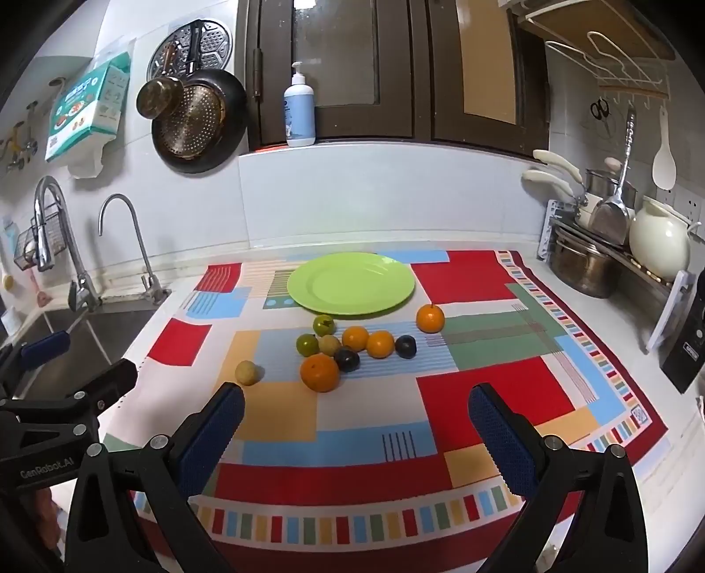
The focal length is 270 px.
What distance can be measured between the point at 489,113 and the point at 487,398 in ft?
2.266

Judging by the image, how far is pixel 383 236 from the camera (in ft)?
1.853

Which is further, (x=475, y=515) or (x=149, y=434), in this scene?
(x=149, y=434)

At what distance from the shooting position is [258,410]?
26.0cm

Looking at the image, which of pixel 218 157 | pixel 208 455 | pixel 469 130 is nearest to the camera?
pixel 208 455

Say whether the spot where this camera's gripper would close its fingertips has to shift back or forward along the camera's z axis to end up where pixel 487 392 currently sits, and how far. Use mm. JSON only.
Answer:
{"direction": "back", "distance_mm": 38}

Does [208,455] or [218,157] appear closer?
[208,455]

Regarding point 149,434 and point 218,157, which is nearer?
point 149,434

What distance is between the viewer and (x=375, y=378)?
301mm

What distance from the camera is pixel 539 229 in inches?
22.77

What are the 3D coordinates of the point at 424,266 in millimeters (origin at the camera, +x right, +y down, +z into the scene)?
(137, -74, 535)

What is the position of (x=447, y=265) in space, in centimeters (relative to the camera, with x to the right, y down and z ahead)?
(18.8, -7.8, 53.7)

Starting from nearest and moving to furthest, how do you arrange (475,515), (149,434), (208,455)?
1. (208,455)
2. (475,515)
3. (149,434)

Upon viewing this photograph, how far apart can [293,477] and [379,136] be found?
2.007 feet

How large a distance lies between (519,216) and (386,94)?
42.4cm

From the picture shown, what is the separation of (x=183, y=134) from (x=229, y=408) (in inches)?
21.05

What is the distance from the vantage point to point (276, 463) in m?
0.209

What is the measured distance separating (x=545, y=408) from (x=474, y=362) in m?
0.111

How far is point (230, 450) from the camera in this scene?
0.216 meters

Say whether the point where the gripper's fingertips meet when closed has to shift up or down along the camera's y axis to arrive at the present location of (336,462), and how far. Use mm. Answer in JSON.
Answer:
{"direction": "down", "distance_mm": 106}

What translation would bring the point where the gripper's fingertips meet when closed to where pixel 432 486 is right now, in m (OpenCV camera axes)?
(0.064, 0.120, 0.059)

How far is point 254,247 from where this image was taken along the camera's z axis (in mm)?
551

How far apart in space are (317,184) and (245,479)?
1.634ft

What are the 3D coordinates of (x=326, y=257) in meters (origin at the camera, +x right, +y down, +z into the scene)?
(-0.061, -0.093, 0.543)

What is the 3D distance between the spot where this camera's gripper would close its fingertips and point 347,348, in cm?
18.2

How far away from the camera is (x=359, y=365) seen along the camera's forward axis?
319mm

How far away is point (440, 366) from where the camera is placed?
1.020 feet
